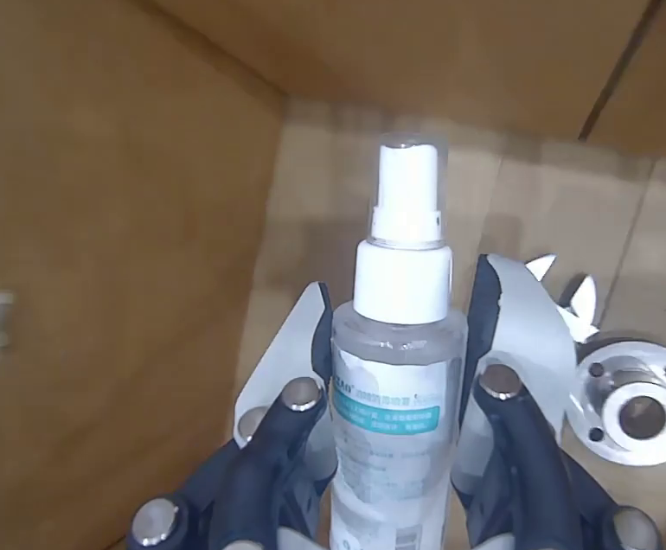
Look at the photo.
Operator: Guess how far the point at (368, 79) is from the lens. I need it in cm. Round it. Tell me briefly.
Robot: The point at (368, 79) appears at a camera distance of 16 cm.
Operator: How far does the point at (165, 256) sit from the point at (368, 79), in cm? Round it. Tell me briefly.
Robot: Straight-line distance, the point at (368, 79) to the point at (165, 256): 11 cm.
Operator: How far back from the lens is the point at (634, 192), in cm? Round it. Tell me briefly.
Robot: Along the camera's viewing axis, the point at (634, 192) is 15 cm out.
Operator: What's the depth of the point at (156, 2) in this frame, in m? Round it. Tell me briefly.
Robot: The point at (156, 2) appears at a camera distance of 0.14 m.
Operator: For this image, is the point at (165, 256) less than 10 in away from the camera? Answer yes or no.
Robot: yes
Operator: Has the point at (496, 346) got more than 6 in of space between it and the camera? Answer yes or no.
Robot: no
